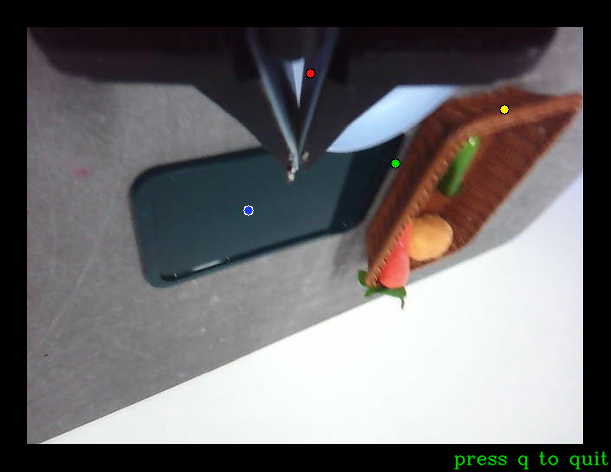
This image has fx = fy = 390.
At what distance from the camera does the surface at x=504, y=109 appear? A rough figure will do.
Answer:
14 inches
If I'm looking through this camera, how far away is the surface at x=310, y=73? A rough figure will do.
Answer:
4 inches
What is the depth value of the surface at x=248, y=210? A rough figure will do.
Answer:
15 inches
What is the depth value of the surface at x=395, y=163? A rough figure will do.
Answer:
17 inches
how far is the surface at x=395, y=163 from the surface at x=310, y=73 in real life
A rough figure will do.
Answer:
14 inches
